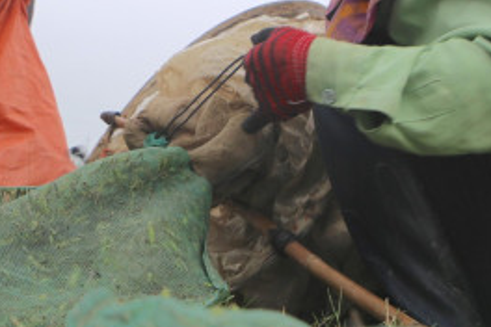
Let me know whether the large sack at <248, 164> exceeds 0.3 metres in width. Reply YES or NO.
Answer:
YES
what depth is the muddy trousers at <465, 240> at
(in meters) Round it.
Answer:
1.4 metres
